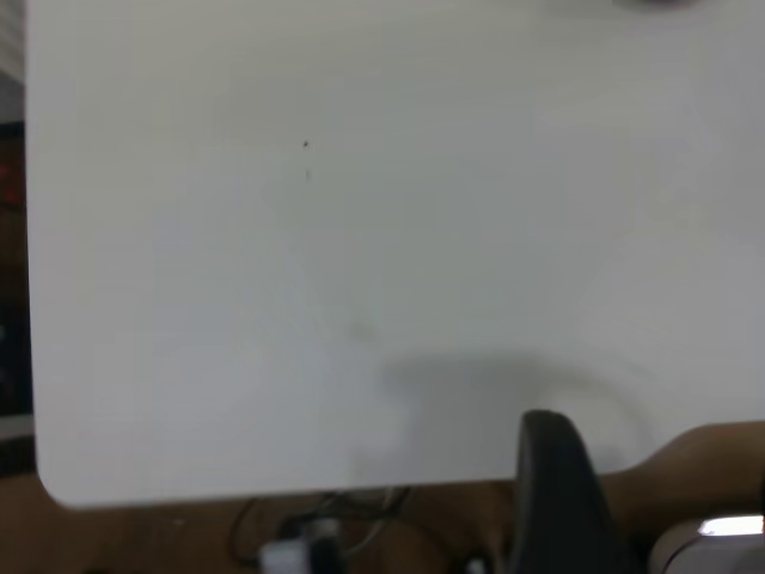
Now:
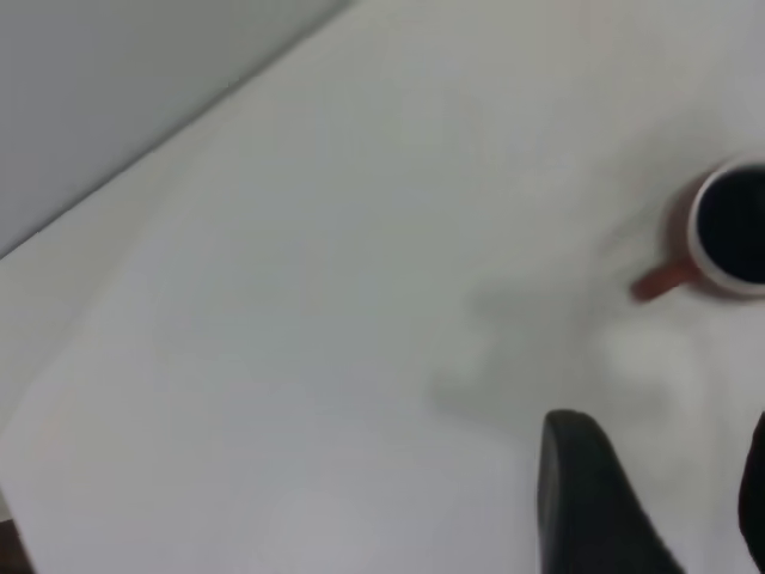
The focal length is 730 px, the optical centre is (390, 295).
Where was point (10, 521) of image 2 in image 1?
out of view
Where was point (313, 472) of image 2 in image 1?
[397, 36]
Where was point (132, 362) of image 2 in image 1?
out of view
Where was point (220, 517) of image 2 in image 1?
[267, 48]
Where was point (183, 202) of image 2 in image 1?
out of view
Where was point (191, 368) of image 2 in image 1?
out of view
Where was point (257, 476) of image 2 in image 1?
[329, 18]
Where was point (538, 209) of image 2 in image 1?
out of view
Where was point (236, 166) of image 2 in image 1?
out of view
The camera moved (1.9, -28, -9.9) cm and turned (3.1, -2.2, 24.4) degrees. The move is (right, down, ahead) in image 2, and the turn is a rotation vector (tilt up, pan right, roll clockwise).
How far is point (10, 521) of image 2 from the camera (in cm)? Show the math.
Match in image 1: out of view, so can't triangulate
Depth ≈ 67.5 cm
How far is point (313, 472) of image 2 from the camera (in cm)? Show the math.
Match in image 1: (397, 36)
Lens distortion: small
Without the rotation = (397, 36) rotated by (-3.1, 2.2, -24.4) degrees = (326, 93)
Shift in y = 93 - 472 = -379 px
Pixels from centre = 93 - 295 = -202 px
Depth = (focal length * move down - pixels from centre * move ahead) / shift = (730 * (-28) - (-202) * (-9.9)) / (-379) = (-20440 - 1999.8) / (-379) = -22439.8 / (-379) = 59.2 cm
